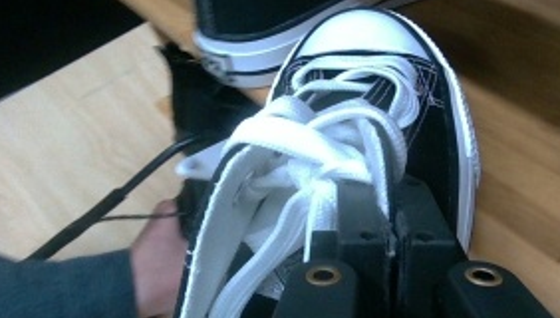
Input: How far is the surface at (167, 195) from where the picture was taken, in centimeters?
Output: Roughly 46 centimetres.
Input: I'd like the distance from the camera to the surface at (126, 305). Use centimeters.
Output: The depth is 33 centimetres.
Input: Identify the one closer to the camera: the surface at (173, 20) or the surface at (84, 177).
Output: The surface at (173, 20), I think.
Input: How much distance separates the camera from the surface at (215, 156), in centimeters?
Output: The surface at (215, 156) sits about 28 centimetres away.
